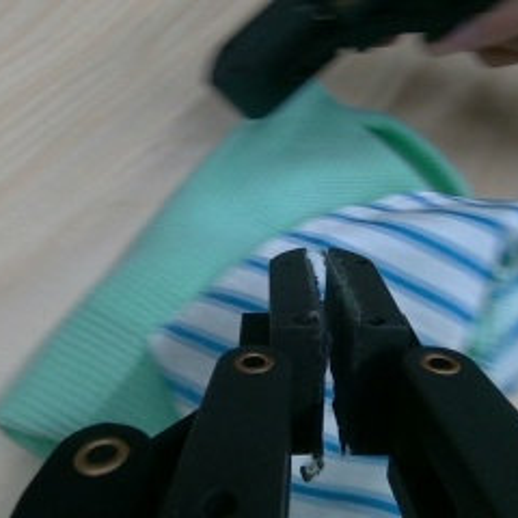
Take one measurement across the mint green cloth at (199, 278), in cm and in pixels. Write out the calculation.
Physical size ≈ 18.6 cm
Endpoints: (5, 430), (398, 123)
Size in pixels = sqrt((398 - 5)^2 + (430 - 123)^2) = 499 px
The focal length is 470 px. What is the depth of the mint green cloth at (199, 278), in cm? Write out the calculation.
Depth = focal length * physical size / size in pixels = 470 * 18.6 / 499 = 17.5 cm
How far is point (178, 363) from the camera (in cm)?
13.4
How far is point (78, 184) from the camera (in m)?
0.178
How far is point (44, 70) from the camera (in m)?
0.201
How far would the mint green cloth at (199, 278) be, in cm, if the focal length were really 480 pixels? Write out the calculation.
Depth = focal length * physical size / size in pixels = 480 * 18.6 / 499 = 17.9 cm
